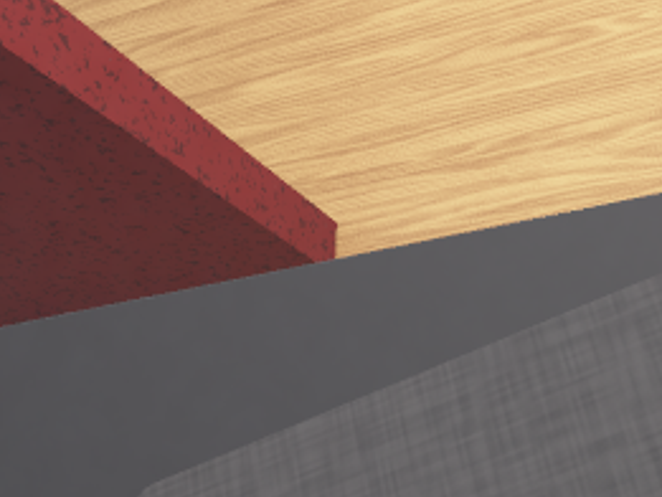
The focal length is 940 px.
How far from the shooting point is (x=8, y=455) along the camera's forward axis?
49.4cm

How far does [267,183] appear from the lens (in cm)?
142.7

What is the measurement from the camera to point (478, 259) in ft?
1.32

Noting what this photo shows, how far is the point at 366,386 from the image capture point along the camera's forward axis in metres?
0.41

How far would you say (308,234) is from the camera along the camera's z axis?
1496 millimetres
